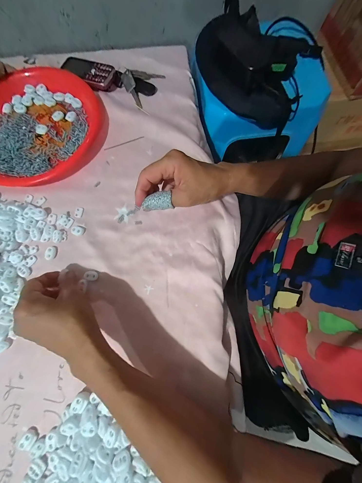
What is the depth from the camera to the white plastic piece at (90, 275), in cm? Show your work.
Edges: (83, 276), (98, 275)
Real size across the view ≈ 2.5 cm
Size in the image = sqrt((98 - 83)^2 + (276 - 275)^2) = 15 px
Focal length ≈ 180 px
Depth = focal length * real size / size in the image = 180 * 2.5 / 15 = 30.0 cm
